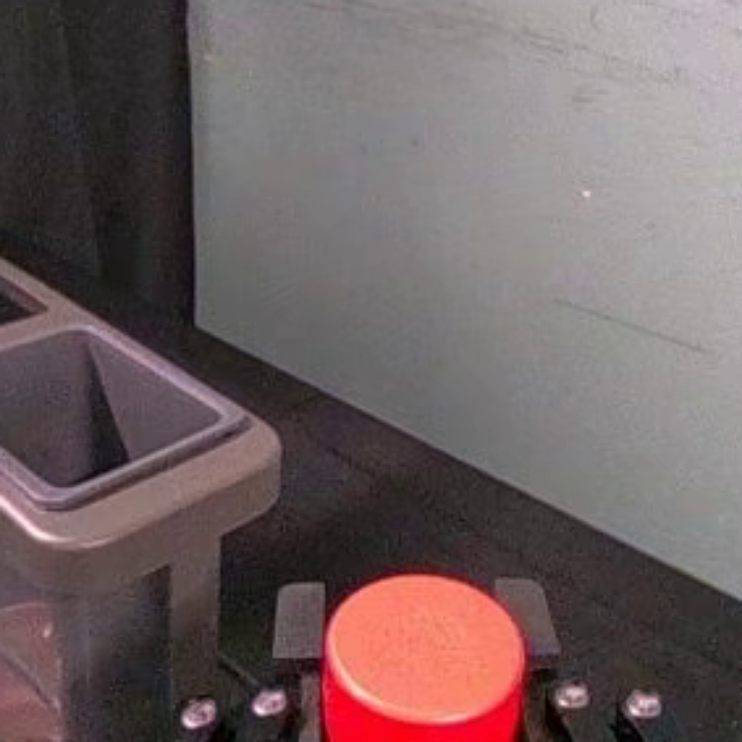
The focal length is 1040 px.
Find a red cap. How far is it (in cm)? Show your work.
Position in the image: (426, 656)
Opposite edges: (323, 701), (520, 701)
Apparent size = 520 - 323 = 197 px
Physical size ~ 2.5 cm
Distance = focal length * physical size / apparent size = 1040 * 2.5 / 197 = 13.2 cm
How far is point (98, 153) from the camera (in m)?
0.988
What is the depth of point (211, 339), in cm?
61.4
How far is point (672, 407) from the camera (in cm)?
75.9
